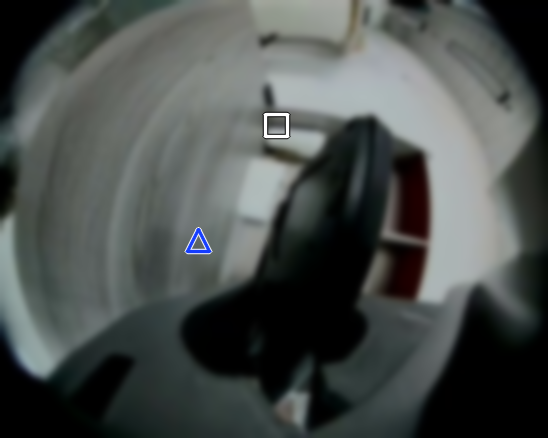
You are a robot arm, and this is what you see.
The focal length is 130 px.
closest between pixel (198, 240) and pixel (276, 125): pixel (198, 240)
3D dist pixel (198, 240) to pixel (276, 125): 421mm
